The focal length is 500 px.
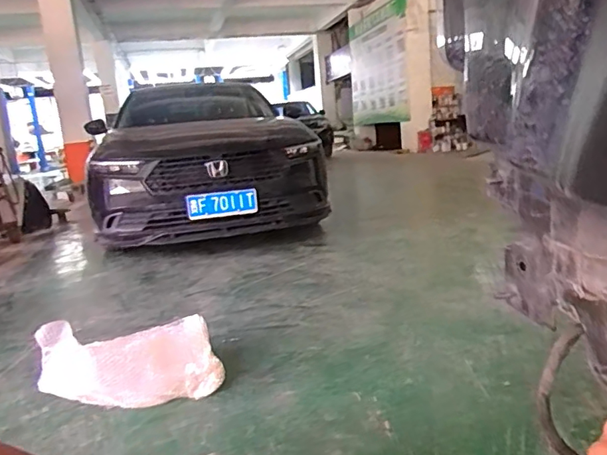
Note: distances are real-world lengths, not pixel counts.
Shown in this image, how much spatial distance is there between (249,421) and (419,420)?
0.50 m

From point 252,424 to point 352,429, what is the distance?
293 mm

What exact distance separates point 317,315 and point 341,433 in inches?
37.47

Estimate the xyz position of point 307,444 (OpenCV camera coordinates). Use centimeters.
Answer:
(1.0, 58.8, 136.7)

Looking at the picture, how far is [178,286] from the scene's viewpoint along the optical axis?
284.9 cm

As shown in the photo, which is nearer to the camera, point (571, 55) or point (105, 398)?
point (571, 55)

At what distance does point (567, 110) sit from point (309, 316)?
2164 millimetres

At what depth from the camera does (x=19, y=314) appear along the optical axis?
255.5 cm

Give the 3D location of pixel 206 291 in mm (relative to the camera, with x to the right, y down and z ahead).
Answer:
(-521, 345, 2717)

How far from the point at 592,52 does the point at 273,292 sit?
2581 millimetres

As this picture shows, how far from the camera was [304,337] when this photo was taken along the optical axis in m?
2.10

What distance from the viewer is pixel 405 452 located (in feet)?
4.31

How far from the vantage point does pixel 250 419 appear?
1501mm

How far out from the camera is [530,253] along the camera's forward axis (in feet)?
1.28

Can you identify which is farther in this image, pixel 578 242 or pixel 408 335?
pixel 408 335

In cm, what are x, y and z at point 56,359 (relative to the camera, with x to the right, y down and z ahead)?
(-69.4, 37.2, 141.4)

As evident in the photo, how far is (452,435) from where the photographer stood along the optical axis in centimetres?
137.4

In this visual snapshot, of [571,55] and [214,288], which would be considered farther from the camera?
[214,288]

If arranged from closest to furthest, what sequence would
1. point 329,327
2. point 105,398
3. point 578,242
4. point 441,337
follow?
1. point 578,242
2. point 105,398
3. point 441,337
4. point 329,327

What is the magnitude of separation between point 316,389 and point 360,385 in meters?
0.15

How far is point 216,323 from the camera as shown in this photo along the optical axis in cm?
227.6

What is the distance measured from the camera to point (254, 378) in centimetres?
174.9

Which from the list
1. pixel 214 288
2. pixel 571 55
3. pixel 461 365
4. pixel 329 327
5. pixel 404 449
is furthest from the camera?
pixel 214 288
